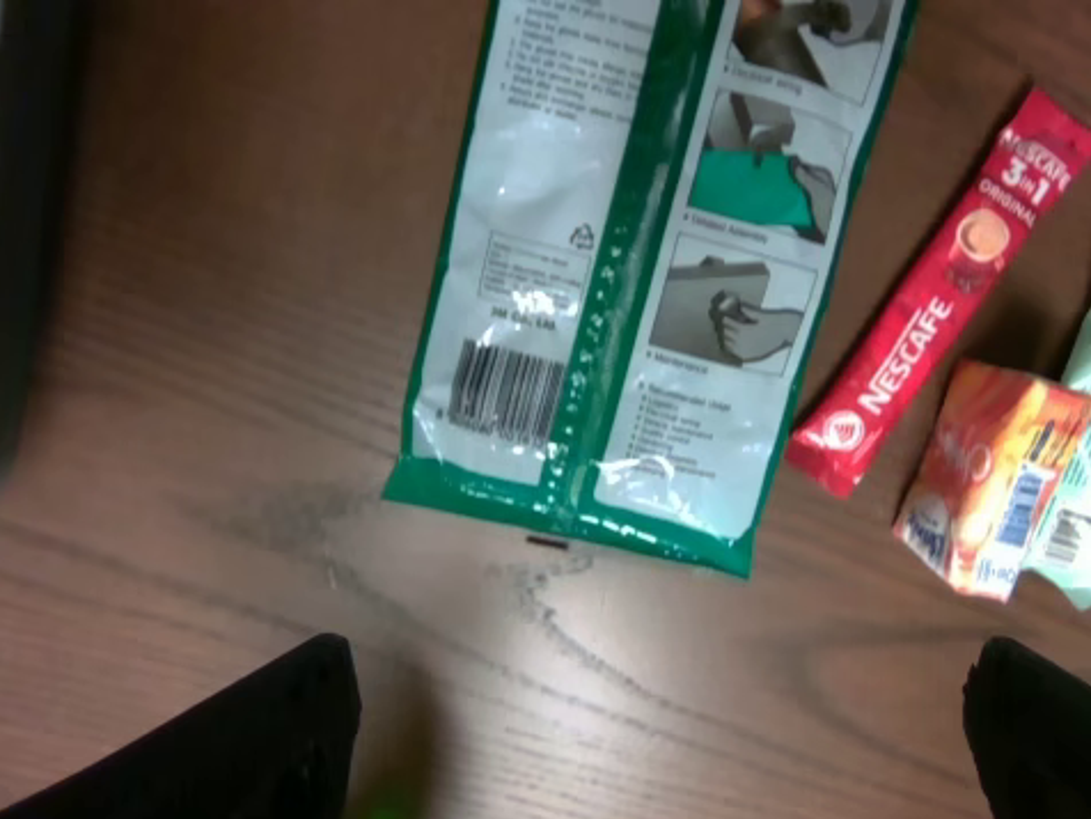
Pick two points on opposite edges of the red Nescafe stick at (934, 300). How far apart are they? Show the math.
Real size ≈ 15.4 cm
Endpoints: (810, 474), (1068, 114)
Size in pixels = √((1068 - 810)² + (474 - 114)²) = 443 px
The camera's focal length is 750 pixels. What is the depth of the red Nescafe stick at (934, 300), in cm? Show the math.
Distance = focal length × real size / size in pixels = 750 × 15.4 / 443 = 26.1 cm
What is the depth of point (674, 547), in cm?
27.6
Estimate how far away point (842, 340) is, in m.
0.275
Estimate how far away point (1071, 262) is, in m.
0.275
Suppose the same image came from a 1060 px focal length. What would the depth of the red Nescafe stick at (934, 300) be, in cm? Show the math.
Distance = focal length × real size / size in pixels = 1060 × 15.4 / 443 = 36.8 cm
